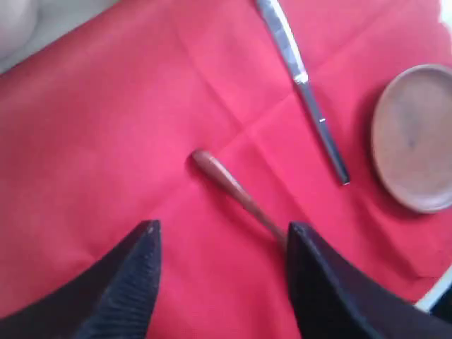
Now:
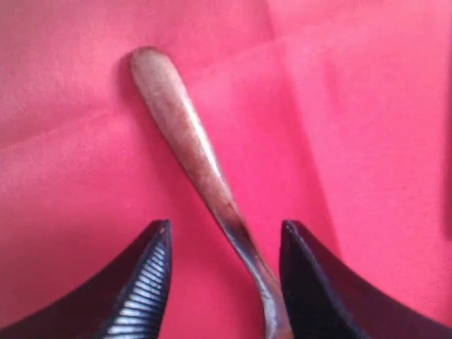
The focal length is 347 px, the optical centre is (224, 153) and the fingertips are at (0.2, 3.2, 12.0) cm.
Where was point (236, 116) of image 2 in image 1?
[240, 164]
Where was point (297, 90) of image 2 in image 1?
[258, 146]
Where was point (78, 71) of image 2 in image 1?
[170, 168]
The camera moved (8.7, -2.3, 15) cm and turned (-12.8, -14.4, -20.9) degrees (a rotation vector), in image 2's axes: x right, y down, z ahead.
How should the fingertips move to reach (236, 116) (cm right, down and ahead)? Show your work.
Match in image 1: (240, 164)
Lens distortion: small
With the camera's turn undone = (240, 164) rotated by (12.8, 14.4, 20.9) degrees = (339, 108)
Parallax in x = 339 − 236 = 103 px
Pixels from centre = 339 − 224 = 115 px
Depth = (focal length × move right − pixels from centre × move ahead) / parallax = (347 × 8.7 − 115 × 15) / 103 = (3018.9 − 1725) / 103 = 1293.9 / 103 = 12.6 cm
Right of the camera = (x − centre x) × depth / focal length = (236 − 224) × 12.6 / 347 = 0.4 cm
Down from the camera = (y − centre y) × depth / focal length = (116 − 153) × 12.6 / 347 = -1.3 cm
From the fingertips = (right, down, depth) − fingertips = (0.4, -1.3, 12.6) − (0.2, 3.2, 12.0) = (0.2, -4.5, 0.6) cm
Between the fingers? no
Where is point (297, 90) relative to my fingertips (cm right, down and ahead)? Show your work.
Match in image 1: (258, 146)
Lens distortion: small
With the camera's turn undone = (258, 146) rotated by (12.8, 14.4, 20.9) degrees = (366, 96)
Parallax in x = 366 − 297 = 69 px
Pixels from centre = 366 − 224 = 142 px
Depth = (focal length × move right − pixels from centre × move ahead) / parallax = (347 × 8.7 − 142 × 15) / 69 = (3018.9 − 2130) / 69 = 888.9 / 69 = 12.9 cm
Right of the camera = (x − centre x) × depth / focal length = (297 − 224) × 12.9 / 347 = 2.7 cm
Down from the camera = (y − centre y) × depth / focal length = (90 − 153) × 12.9 / 347 = -2.3 cm
From the fingertips = (right, down, depth) − fingertips = (2.7, -2.3, 12.9) − (0.2, 3.2, 12.0) = (2.5, -5.5, 0.9) cm
Between the fingers? no
